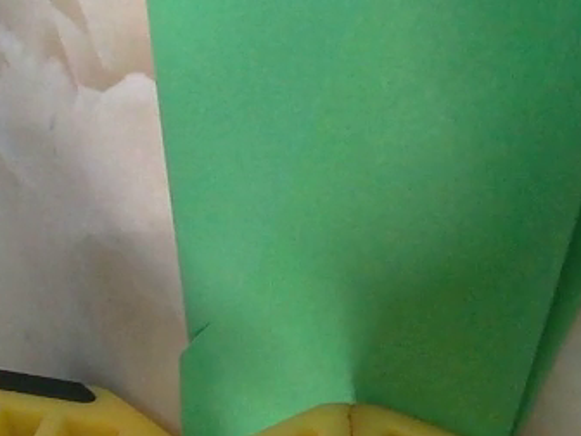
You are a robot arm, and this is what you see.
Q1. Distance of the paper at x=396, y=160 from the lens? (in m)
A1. That's 0.077 m.

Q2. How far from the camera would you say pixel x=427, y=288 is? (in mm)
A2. 79 mm, roughly.

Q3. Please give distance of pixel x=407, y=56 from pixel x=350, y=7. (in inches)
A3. ~0.4 in

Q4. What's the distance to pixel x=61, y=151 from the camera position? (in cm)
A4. 13.4 cm from the camera.

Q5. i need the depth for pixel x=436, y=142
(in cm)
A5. The depth is 7.3 cm.

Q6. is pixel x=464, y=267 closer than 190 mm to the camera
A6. yep

